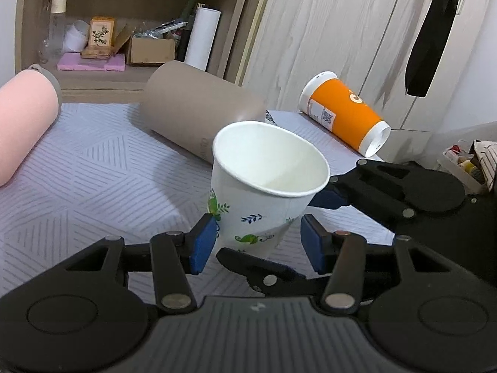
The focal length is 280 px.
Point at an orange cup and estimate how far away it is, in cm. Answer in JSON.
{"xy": [346, 115], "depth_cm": 38.1}
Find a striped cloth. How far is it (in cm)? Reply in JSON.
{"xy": [66, 186], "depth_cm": 17.7}
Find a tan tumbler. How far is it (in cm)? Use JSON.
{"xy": [197, 115], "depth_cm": 22.9}
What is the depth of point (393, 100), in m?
0.87
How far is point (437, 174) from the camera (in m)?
0.15
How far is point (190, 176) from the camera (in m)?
0.24
